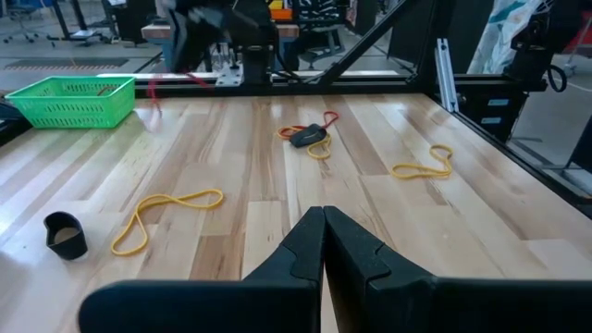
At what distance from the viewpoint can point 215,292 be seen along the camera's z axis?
0.113 ft

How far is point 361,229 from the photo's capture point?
0.08 m

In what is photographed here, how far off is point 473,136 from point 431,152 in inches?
4.00

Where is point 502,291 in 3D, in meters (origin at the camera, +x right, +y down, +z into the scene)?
(0.024, 0.014, 0.035)

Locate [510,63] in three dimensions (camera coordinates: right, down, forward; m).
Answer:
(0.482, -0.240, 0.673)

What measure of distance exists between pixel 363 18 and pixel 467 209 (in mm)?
4443

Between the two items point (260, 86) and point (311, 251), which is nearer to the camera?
point (311, 251)

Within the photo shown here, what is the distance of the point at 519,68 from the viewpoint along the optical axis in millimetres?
646

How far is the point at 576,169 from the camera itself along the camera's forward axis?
1919 millimetres

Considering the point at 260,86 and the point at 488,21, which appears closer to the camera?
the point at 260,86

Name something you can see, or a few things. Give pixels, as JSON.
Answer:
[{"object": "black band", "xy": [64, 235]}, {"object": "yellow band", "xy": [162, 199]}]

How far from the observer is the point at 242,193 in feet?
1.13

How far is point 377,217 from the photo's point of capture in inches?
12.25

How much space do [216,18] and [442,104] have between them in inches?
17.78

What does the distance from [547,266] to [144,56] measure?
475.3cm

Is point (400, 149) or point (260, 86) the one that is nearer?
point (400, 149)

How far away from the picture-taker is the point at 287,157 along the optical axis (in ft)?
1.35

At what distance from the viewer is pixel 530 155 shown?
2.07 meters
